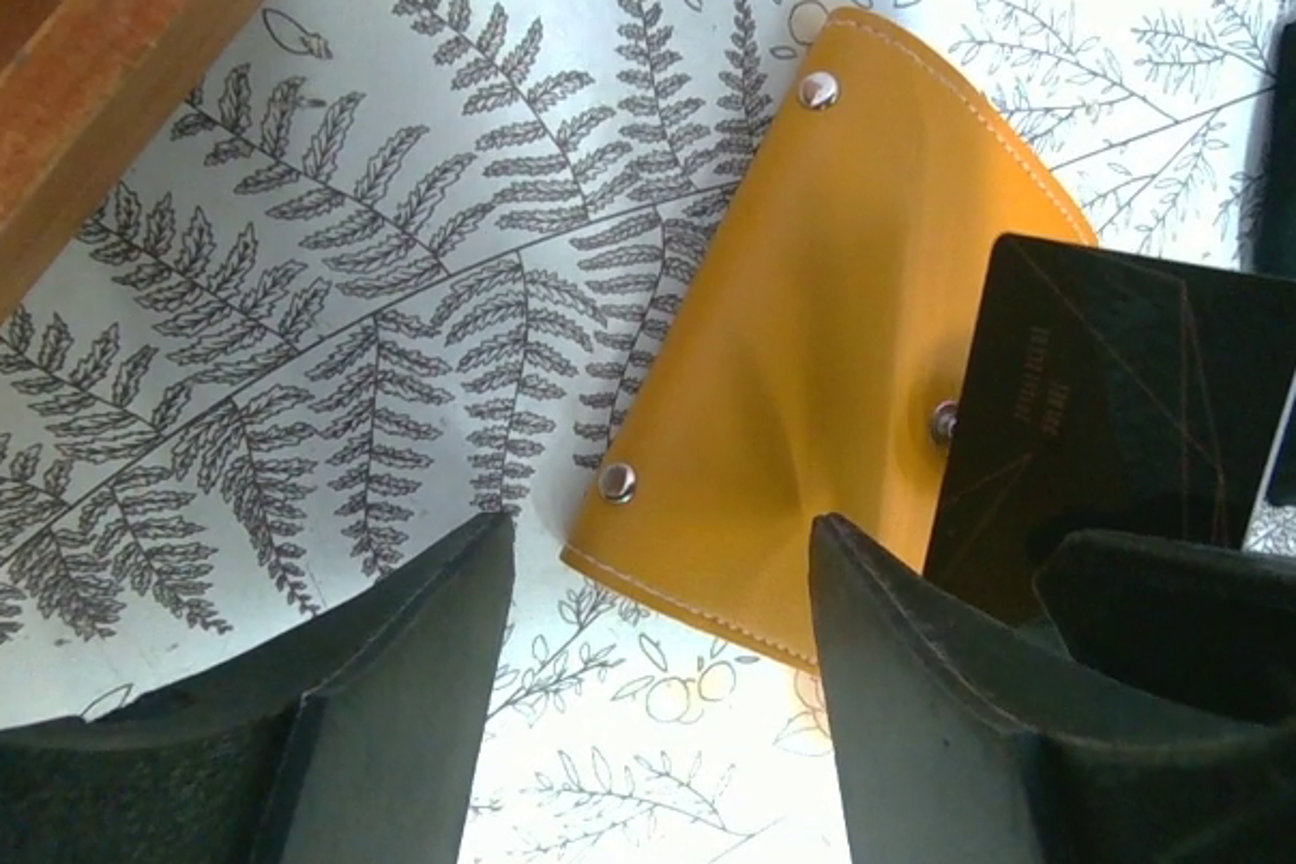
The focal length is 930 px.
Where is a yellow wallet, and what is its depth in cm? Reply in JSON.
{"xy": [810, 363], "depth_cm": 15.4}
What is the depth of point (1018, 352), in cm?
14.0
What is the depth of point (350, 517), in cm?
14.0
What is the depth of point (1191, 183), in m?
0.21
